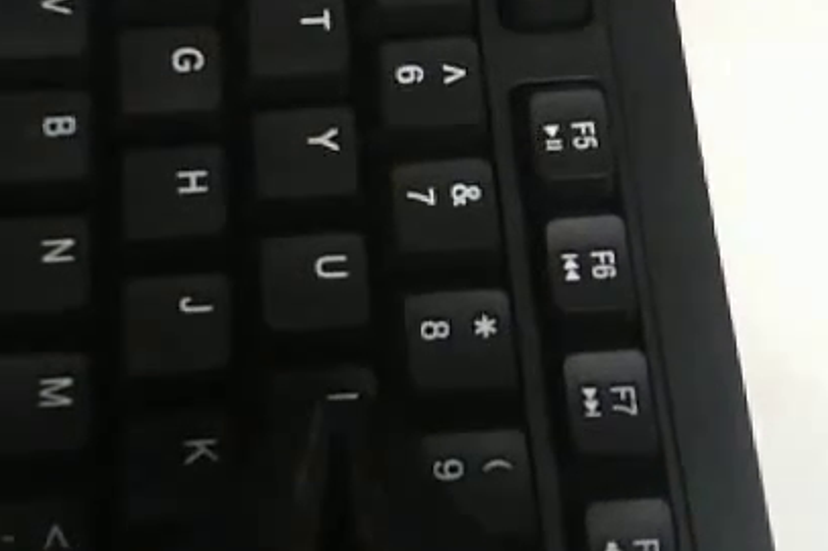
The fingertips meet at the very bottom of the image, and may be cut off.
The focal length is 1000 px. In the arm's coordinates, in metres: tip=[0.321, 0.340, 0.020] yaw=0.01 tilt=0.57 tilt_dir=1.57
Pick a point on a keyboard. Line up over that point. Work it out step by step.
Keyboard: at (145, 123)
Spot straight below the gripper: (331, 524)
Error right in the picture ~ -0.027 m
Error up in the picture ~ 0.054 m
Picture right, in the arm's axes = (cos(yaw), sin(yaw)) = (cos(0.01), sin(0.01)) = (1.000, 0.010)
Picture up, in the arm's axes = (-sin(yaw), cos(yaw)) = (-0.010, 1.000)
Move = error right * picture right + error up * picture up = -0.027 * (1.000, 0.010) + 0.054 * (-0.010, 1.000) = (-0.028, 0.054) m
Target = tip + move = (0.321, 0.340) + (-0.028, 0.054) = (0.293, 0.394) m
Length of the move = sqrt((-0.028)**2 + 0.054**2) = 0.061 m
Lined up to begin with (within 0.02 m)? 0.061 >= 0.02, so no
